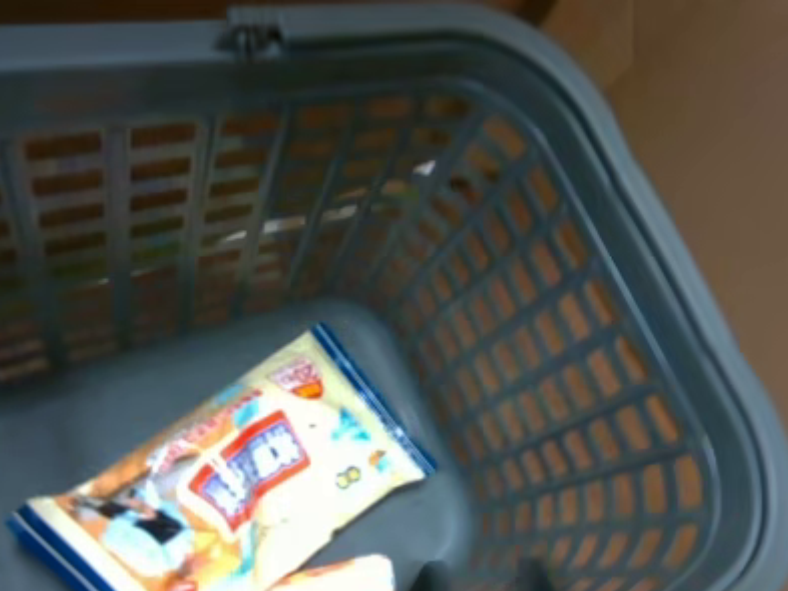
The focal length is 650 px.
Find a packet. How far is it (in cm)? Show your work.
Position in the image: (209, 513)
Edges: (76, 589), (382, 402)
Apparent span = √((382 − 76)² + (589 − 402)²) = 359 px
Actual span ≈ 20.5 cm
Distance = focal length × actual span / apparent span = 650 × 20.5 / 359 = 37.1 cm
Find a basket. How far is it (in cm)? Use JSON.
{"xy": [143, 193], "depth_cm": 28.5}
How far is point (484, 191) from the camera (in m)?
0.38
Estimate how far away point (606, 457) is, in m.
0.37
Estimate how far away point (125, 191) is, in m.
0.28
